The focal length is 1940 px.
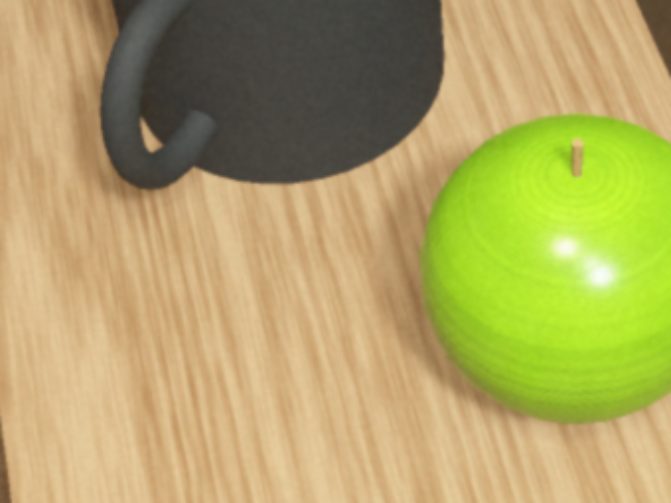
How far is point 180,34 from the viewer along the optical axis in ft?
1.637

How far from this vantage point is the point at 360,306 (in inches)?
19.97

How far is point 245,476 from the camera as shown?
0.477 meters

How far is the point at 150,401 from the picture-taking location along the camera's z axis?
0.494m

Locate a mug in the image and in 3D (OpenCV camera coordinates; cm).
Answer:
(279,18), at (-1.4, -5.8, 48.8)
